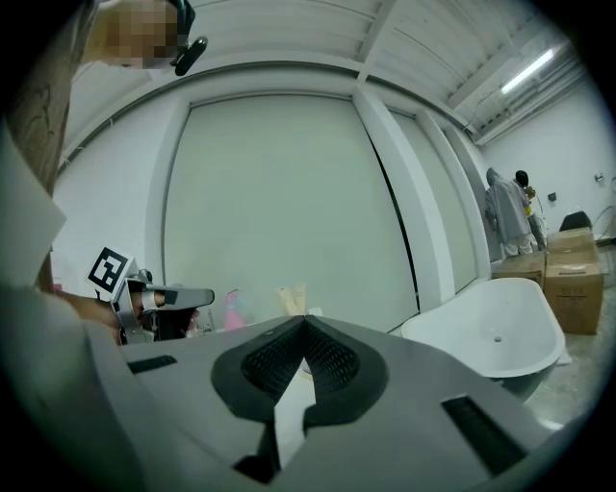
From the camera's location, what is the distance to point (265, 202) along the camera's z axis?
84.8cm

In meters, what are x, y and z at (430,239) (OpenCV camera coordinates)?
(0.828, -0.028, 0.811)

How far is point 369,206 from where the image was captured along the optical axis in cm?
98.8

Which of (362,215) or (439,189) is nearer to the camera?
(362,215)

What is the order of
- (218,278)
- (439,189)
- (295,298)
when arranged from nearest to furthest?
(295,298) < (218,278) < (439,189)

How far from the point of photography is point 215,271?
0.712 m

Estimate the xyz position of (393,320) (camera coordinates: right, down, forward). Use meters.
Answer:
(0.596, 0.538, 0.865)

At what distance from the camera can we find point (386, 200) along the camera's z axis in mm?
1031

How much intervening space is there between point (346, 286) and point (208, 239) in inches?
33.76

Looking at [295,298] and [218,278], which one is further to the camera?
[218,278]

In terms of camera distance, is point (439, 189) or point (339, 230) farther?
point (439, 189)

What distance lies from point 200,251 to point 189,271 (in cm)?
13.5

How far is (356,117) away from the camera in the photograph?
116.8 cm

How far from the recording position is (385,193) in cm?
104.2

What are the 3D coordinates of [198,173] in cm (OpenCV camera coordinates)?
(-74.8, -48.4, 79.8)

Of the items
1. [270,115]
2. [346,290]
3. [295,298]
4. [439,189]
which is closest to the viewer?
[295,298]

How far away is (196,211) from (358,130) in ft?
4.945

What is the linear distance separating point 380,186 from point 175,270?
1.526 metres

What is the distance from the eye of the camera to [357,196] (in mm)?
984

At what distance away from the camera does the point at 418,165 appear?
0.904 metres

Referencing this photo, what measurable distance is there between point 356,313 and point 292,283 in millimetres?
445

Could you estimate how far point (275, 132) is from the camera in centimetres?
96.4

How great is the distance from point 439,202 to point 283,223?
60.48 inches
